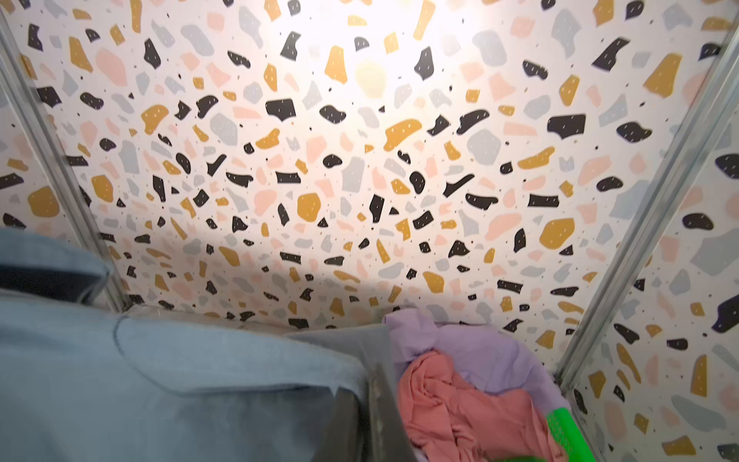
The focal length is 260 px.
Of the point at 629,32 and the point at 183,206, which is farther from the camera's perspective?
the point at 183,206

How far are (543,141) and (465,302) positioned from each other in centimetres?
34.4

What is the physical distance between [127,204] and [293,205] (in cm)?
41.6

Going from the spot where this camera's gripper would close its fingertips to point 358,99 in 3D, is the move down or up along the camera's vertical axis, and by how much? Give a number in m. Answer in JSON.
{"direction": "up", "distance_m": 0.264}

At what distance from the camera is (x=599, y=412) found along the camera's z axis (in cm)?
52.6

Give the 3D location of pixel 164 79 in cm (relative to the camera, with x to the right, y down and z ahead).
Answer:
(-37.8, -26.3, 49.0)

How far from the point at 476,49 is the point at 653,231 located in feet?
1.37

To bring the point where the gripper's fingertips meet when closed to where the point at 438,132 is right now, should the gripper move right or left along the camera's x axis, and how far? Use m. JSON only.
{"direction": "right", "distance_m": 0.132}

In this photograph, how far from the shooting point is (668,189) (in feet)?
1.38

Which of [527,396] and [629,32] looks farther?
[527,396]

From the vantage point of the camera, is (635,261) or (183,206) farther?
(183,206)

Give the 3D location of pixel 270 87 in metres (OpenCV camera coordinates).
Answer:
(-0.172, -0.241, 0.473)

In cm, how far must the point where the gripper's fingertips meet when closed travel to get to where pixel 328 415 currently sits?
7.3

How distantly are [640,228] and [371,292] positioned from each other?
521 mm

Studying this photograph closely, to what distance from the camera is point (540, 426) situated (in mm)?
444

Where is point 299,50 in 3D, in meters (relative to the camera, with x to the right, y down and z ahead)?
(-0.112, -0.285, 0.444)

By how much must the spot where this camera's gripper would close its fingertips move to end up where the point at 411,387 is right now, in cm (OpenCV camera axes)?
(8.4, 21.4, 36.5)

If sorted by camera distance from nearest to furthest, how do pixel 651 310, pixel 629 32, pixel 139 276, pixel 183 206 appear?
pixel 629 32 → pixel 651 310 → pixel 183 206 → pixel 139 276

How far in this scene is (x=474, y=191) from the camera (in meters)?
0.49

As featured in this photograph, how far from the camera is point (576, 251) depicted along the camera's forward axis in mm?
506

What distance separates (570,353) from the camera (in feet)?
1.93

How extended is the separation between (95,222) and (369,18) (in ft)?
2.58

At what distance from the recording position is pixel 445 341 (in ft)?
1.72

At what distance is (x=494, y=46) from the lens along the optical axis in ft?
1.31

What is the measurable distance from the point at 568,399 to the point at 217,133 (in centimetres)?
94.7

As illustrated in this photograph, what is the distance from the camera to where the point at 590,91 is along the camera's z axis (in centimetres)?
40.3

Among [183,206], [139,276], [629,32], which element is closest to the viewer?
[629,32]
